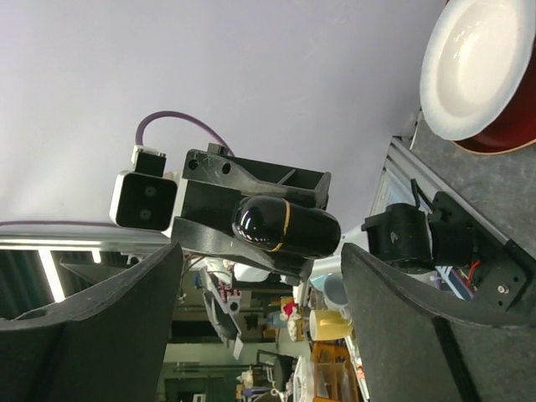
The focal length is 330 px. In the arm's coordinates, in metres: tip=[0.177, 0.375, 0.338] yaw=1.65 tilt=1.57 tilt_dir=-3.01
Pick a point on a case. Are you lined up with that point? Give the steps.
Case: at (285, 228)
Where the gripper would land if lowered straight down: (265, 247)
Offset right in the picture ≈ 0.024 m
Offset up in the picture ≈ -0.004 m
Picture right, in the arm's axes = (cos(yaw), sin(yaw)) = (cos(1.65), sin(1.65)) = (-0.079, 0.997)
Picture up, in the arm's axes = (-sin(yaw), cos(yaw)) = (-0.997, -0.079)
Move = offset right × picture right + offset up × picture up = 0.024 × (-0.079, 0.997) + (-0.004) × (-0.997, -0.079) = (0.002, 0.024) m
Goal = tip + move = (0.177, 0.375) + (0.002, 0.024) = (0.179, 0.399) m
Distance to move = √(0.002² + 0.024²) = 0.024 m
Lined up (within 0.02 m)? 0.024 ≥ 0.02, so no
